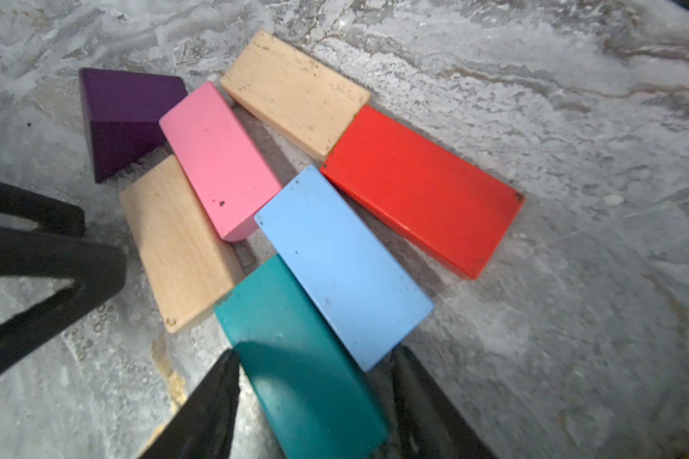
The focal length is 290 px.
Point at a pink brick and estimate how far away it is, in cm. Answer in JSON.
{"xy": [233, 179], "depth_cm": 10.9}
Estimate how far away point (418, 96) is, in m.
0.116
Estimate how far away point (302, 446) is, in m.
0.081
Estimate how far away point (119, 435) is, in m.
0.106
